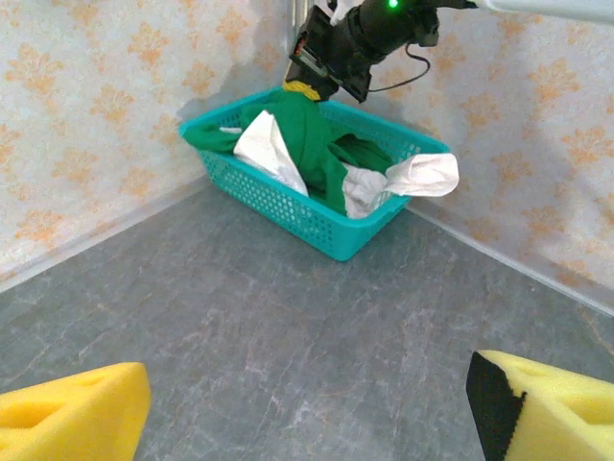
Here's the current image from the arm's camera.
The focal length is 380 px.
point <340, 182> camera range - 54.2 centimetres
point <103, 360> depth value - 40.2 centimetres
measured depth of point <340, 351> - 42.1 centimetres
